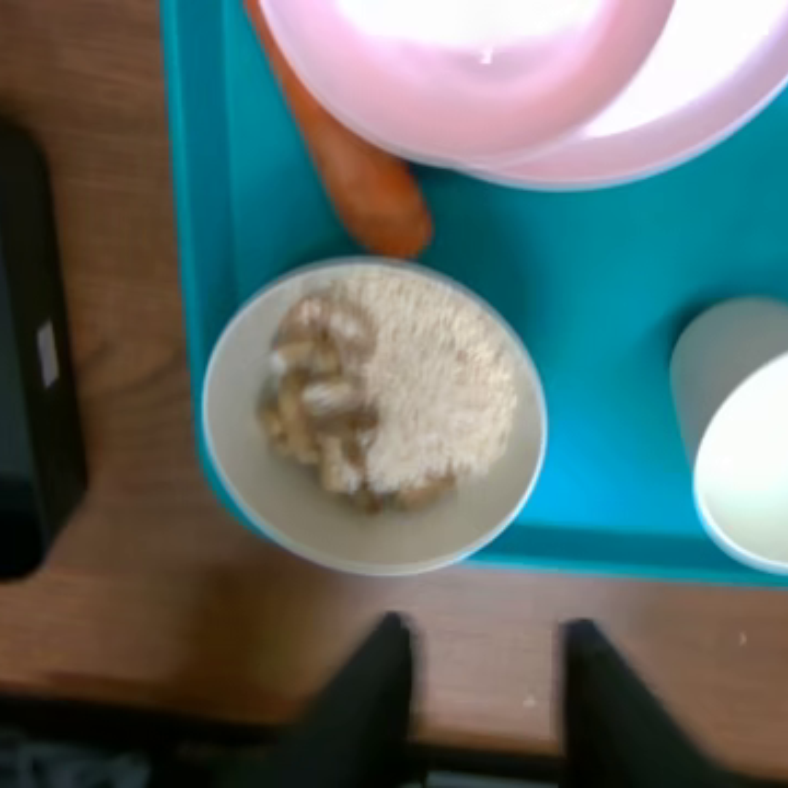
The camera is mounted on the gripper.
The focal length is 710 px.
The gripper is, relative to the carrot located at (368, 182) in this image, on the right.
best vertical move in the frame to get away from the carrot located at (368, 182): down
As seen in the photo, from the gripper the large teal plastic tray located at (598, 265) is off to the right.
